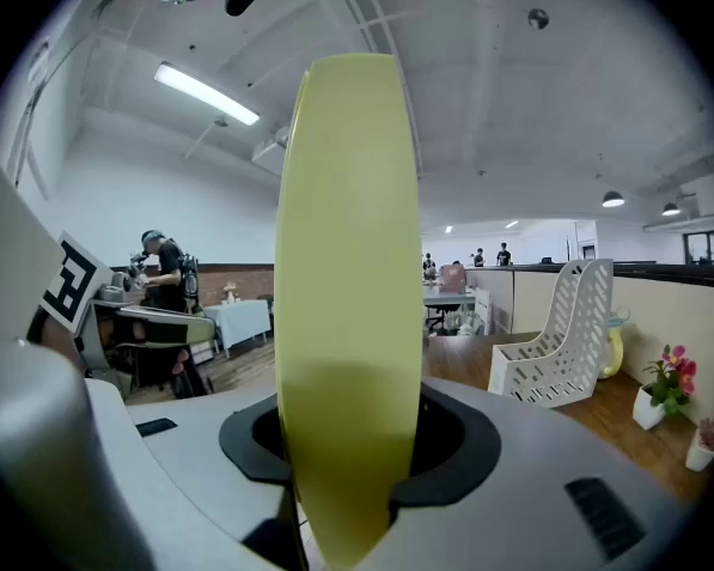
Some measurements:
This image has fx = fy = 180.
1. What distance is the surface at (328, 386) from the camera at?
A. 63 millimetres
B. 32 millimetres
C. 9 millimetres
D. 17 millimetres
A
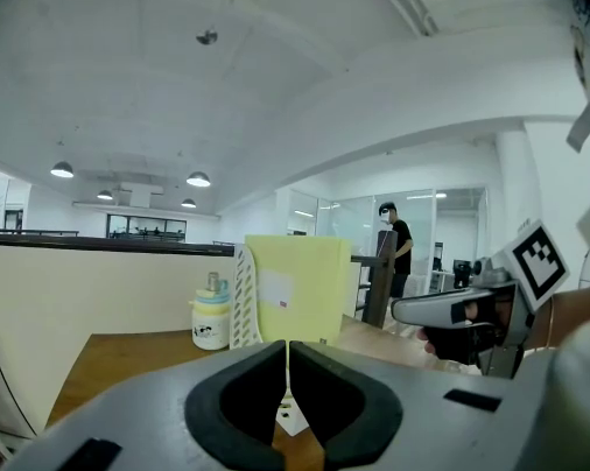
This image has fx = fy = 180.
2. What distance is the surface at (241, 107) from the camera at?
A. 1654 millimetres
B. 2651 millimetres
B
